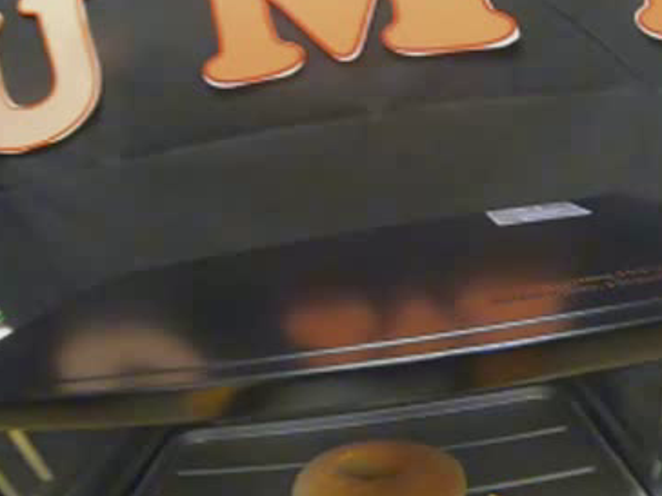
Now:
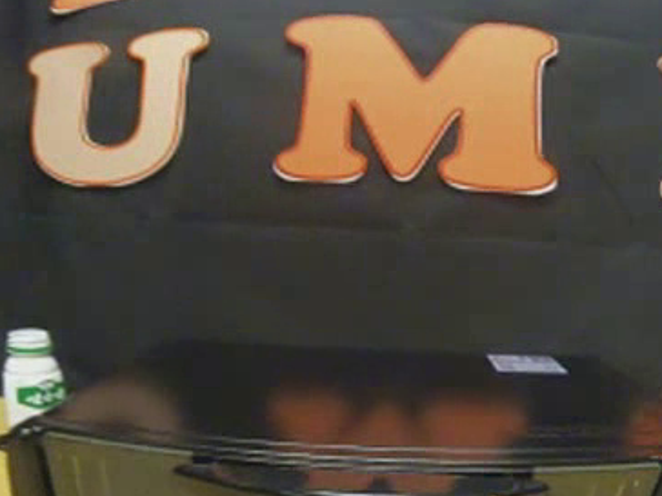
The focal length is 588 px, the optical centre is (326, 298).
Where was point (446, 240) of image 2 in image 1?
[420, 112]
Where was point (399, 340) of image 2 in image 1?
[394, 232]
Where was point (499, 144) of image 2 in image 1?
[439, 4]
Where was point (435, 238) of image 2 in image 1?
[408, 113]
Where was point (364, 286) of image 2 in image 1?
[339, 181]
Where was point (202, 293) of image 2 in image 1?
[171, 230]
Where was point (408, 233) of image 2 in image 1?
[376, 113]
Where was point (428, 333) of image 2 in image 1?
[424, 218]
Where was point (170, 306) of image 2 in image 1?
[142, 252]
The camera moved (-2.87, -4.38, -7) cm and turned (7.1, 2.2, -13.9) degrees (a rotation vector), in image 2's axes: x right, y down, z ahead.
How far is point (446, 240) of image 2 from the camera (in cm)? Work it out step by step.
Match in image 1: (420, 112)
Lens distortion: too large to triangulate
Depth ≈ 64.8 cm
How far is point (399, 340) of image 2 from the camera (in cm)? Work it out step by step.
Match in image 1: (394, 232)
Lens distortion: too large to triangulate
Depth ≈ 67.5 cm
